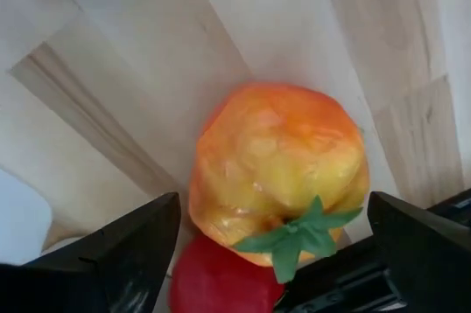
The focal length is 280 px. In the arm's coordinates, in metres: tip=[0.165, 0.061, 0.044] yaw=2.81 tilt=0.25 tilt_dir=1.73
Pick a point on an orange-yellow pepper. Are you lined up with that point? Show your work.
Orange-yellow pepper: at (281, 177)
Where the gripper would land: (274, 199)
Offset right in the image: about 0.003 m
Offset up in the image: about 0.010 m
Image right, in the arm's axes = (cos(yaw), sin(yaw)) = (cos(2.81), sin(2.81)) = (-0.946, 0.326)
Image up, in the arm's axes = (-sin(yaw), cos(yaw)) = (-0.326, -0.946)
Move = offset right * image right + offset up * image up = 0.003 * (-0.946, 0.326) + 0.010 * (-0.326, -0.946) = (-0.006, -0.008) m
New position = tip + move = (0.165, 0.061) + (-0.006, -0.008) = (0.159, 0.053) m
Length of the move = sqrt((-0.006)^2 + (-0.008)^2) = 0.010 m
Lined up (within 0.02 m)? 0.010 < 0.02, so yes
